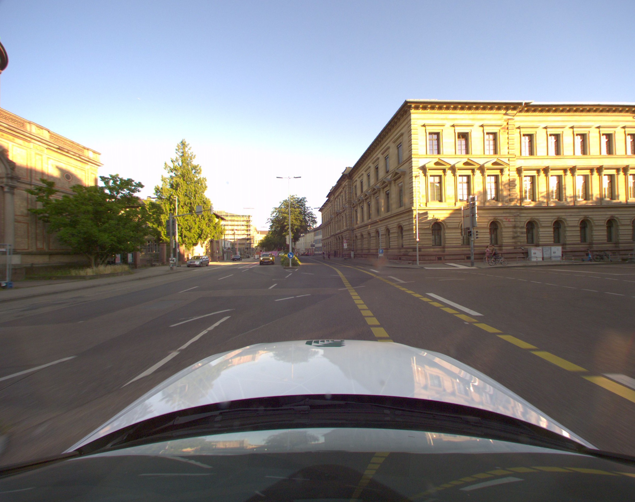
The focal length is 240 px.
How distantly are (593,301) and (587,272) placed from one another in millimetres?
10174

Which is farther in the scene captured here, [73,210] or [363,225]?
[363,225]

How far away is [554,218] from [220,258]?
59200 millimetres

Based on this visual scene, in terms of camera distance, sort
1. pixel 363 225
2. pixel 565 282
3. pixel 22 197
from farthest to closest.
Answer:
pixel 363 225
pixel 22 197
pixel 565 282

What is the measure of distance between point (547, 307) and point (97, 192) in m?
27.9

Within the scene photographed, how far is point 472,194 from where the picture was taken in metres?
24.8

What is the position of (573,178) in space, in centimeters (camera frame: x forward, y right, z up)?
(2578, 2732, 760)

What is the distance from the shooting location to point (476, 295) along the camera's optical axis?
26.6ft

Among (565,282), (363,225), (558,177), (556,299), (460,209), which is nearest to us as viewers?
(556,299)

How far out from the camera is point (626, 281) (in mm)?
10779

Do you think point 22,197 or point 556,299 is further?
point 22,197

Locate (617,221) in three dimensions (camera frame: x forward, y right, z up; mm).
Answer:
(25909, 32267, 2998)

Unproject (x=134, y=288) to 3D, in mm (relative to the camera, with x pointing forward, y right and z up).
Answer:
(12273, -9707, -1970)

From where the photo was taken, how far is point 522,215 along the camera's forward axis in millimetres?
25275

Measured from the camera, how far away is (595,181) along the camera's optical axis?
25.9 m

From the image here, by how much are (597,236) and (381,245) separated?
22.6m

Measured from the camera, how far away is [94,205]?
741 inches

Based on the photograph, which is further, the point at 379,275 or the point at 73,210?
the point at 73,210

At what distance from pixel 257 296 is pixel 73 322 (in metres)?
4.57

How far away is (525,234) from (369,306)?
27667 millimetres

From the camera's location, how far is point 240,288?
408 inches

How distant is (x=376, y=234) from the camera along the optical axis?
114 ft

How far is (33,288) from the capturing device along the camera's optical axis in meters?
12.1
